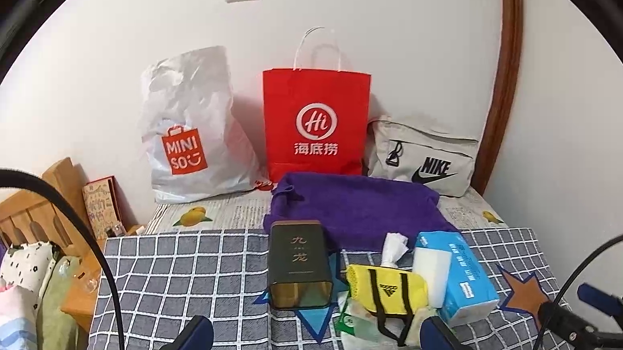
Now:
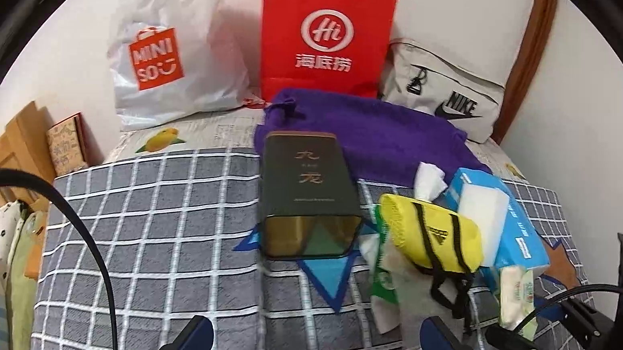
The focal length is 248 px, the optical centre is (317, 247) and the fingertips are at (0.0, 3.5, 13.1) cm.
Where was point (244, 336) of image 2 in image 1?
out of view
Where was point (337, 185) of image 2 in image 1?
[316, 262]
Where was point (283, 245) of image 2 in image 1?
[285, 300]
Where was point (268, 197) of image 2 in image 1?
[272, 271]
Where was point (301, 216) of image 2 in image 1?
[295, 282]
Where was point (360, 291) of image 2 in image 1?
[335, 329]
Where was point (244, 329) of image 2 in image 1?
out of view
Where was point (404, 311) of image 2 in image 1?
[360, 341]
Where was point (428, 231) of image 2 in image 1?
[378, 288]
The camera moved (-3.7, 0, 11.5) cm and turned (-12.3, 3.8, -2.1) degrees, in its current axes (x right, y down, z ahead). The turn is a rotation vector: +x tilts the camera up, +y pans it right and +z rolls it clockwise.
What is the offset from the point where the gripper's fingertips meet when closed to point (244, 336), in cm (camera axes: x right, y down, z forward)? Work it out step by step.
In image 1: out of view, so can't triangulate
Estimated depth: about 17.1 cm
Right of the camera: about -5.4 cm
Down from the camera: about 6.7 cm
From the fingertips = (right, down, depth) - fingertips = (-5.4, 6.7, 17.1) - (0.0, 3.5, 13.1) = (-5.4, 3.2, 4.0) cm
If I closed now, would that point be between the fingertips? no
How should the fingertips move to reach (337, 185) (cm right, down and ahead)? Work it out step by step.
In image 1: (316, 262)
Lens distortion: small
Corrected for the turn = (316, 262) rotated by (12.3, -3.8, 2.1) degrees = (300, 208)
Disparity in x = 300 - 337 = -37 px
Pixels from centre = 300 - 317 = -17 px
Depth = (focal length * move right - pixels from centre * move ahead) / disparity = (248 * (-3.7) - (-17) * 11.5) / (-37) = (-917.6 - (-195.5)) / (-37) = -722.1 / (-37) = 19.5 cm
Right of the camera = (x - centre x) * depth / focal length = (337 - 317) * 19.5 / 248 = 1.6 cm
Down from the camera = (y - centre y) * depth / focal length = (185 - 247) * 19.5 / 248 = -4.9 cm
From the fingertips = (right, down, depth) - fingertips = (1.6, -4.9, 19.5) - (0.0, 3.5, 13.1) = (1.6, -8.4, 6.4) cm
If I closed now, would that point be between the fingertips? no
